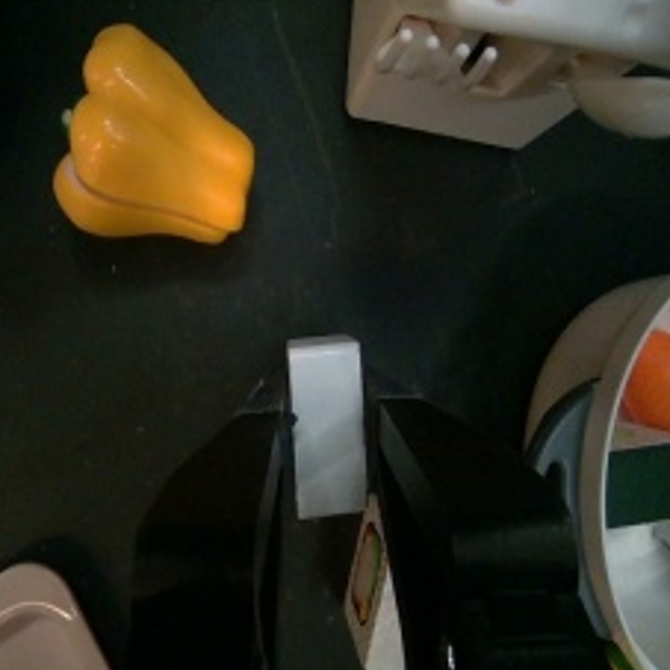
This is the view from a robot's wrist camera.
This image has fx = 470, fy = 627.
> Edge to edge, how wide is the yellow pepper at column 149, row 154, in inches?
2.1
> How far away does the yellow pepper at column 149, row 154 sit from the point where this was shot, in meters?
0.138
